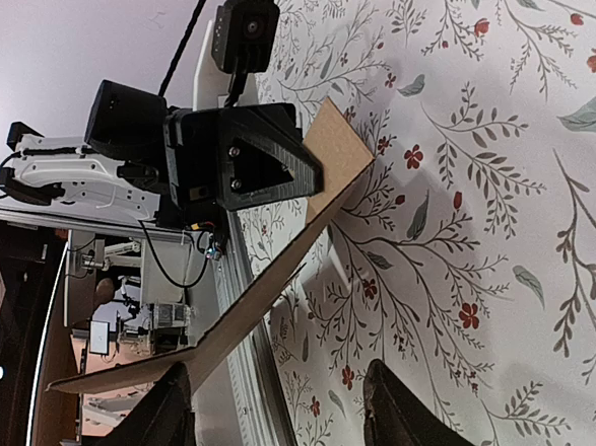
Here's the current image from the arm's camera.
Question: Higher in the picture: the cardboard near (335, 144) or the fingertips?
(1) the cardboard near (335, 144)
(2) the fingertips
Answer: 1

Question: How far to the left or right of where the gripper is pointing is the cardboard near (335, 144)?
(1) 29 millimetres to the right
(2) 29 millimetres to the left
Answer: 1

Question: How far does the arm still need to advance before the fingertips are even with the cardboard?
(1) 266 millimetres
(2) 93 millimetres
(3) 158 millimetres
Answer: 2

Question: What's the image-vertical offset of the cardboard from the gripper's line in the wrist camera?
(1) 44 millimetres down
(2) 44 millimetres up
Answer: 2

